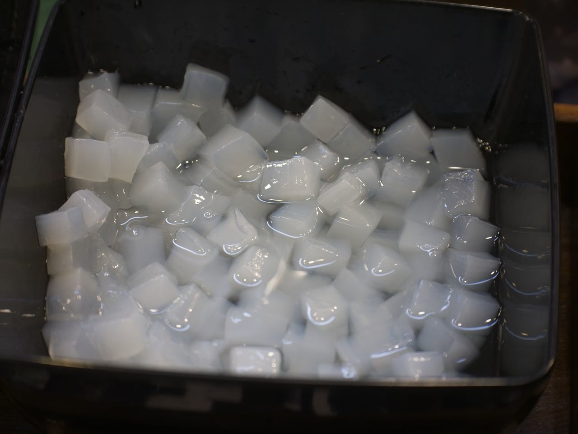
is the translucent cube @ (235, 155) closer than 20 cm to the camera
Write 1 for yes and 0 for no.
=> 0
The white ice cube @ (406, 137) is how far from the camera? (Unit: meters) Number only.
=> 0.282
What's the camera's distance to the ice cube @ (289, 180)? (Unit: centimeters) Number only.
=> 27.0
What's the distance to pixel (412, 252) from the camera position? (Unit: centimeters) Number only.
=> 26.2
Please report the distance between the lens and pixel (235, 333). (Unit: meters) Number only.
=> 0.240
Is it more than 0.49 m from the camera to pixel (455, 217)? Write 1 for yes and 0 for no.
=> 0
